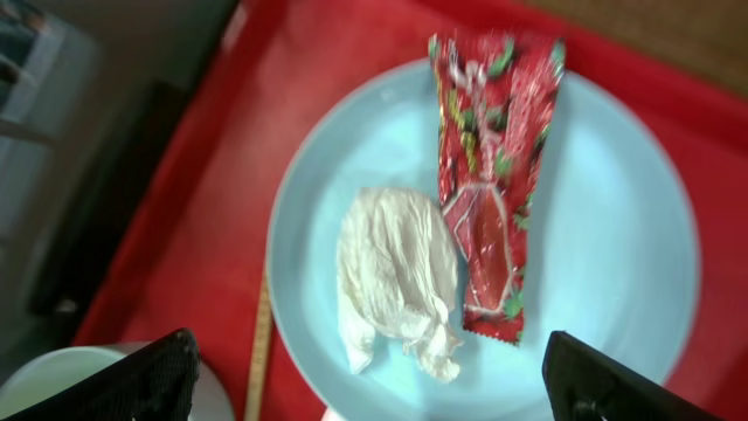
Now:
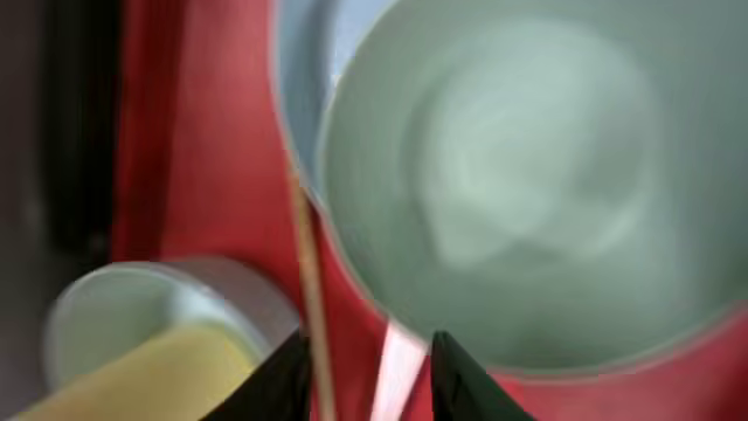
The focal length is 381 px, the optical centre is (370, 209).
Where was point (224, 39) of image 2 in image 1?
[244, 174]
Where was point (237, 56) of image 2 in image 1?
[250, 189]
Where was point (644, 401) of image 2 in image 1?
out of view
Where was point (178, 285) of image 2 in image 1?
hidden
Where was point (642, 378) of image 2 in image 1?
out of view
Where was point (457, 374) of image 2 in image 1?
on the gripper
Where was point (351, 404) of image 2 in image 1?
out of view
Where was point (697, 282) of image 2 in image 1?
out of view
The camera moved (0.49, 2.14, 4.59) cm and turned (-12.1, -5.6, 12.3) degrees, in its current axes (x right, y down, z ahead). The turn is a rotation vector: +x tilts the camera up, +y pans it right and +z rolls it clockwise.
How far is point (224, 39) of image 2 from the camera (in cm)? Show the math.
In image 1: (244, 174)
Lens distortion: small
Without the rotation = (244, 174) rotated by (12.1, 5.6, -12.3) degrees = (267, 117)
Parallax in y = 117 - 39 = 78 px
Pixels from centre = 117 - 209 = -92 px
Depth = (focal length * move down - pixels from centre * move ahead) / parallax = (381 * 2.14 - (-92) * 4.59) / 78 = (815.34 - (-422.28)) / 78 = 1237.62 / 78 = 15.9 cm
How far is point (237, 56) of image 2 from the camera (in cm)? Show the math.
In image 1: (250, 189)
Lens distortion: small
Without the rotation = (250, 189) rotated by (12.1, 5.6, -12.3) degrees = (277, 131)
Parallax in y = 131 - 56 = 75 px
Pixels from centre = 131 - 209 = -78 px
Depth = (focal length * move down - pixels from centre * move ahead) / parallax = (381 * 2.14 - (-78) * 4.59) / 75 = (815.34 - (-358.02)) / 75 = 1173.36 / 75 = 15.6 cm
